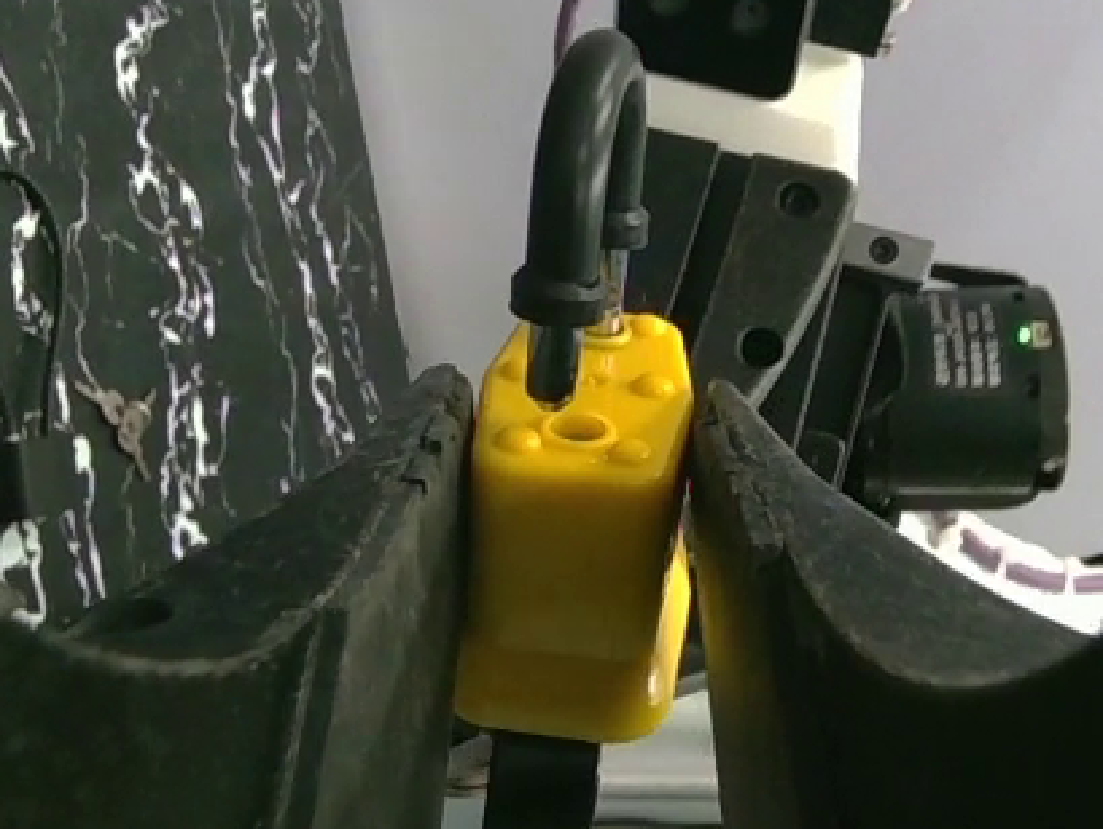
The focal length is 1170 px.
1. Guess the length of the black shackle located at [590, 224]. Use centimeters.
4.0 cm end to end.
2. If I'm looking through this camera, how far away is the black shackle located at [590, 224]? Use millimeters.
122 mm or so.
